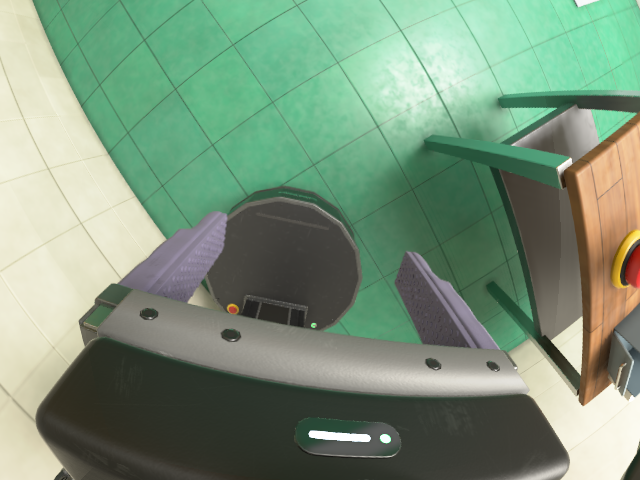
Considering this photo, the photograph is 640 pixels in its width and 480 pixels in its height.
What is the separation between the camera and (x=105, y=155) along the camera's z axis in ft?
3.68

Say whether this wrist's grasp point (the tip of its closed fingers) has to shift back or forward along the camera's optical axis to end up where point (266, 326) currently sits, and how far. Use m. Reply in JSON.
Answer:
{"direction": "back", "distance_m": 0.114}

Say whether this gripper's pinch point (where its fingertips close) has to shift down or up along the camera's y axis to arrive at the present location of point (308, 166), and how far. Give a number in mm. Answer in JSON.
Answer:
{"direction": "up", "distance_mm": 300}

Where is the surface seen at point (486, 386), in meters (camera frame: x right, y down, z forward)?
(0.042, 0.037, 0.064)

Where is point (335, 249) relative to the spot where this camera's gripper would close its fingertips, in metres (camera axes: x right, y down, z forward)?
(0.057, 0.027, 0.875)

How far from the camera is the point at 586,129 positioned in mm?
680

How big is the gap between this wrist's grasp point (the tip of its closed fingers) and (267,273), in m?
0.93

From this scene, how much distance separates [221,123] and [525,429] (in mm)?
1274

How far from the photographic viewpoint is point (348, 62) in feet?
3.46

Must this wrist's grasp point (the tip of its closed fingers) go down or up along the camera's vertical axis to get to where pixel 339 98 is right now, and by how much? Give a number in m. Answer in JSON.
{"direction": "up", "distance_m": 0.557}

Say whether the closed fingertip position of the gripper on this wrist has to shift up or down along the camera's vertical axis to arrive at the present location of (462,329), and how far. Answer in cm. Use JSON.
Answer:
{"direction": "down", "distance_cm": 3.0}

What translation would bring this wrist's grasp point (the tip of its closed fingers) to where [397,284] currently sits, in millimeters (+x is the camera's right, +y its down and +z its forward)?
(52, 22, 3)

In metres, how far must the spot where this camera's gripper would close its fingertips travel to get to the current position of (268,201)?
0.84

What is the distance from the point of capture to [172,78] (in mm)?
1048

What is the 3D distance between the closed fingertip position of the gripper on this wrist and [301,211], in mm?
833

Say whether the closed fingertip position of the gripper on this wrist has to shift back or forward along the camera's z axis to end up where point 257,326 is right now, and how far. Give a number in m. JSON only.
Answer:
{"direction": "back", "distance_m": 0.115}

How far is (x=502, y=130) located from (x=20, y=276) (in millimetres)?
1831

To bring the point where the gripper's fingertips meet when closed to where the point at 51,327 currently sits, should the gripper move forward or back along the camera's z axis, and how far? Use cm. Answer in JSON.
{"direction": "forward", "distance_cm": 39.1}

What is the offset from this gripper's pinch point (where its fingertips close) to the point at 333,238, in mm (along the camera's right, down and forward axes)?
(49, -11, 861)

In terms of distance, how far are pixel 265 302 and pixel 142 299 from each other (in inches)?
42.47
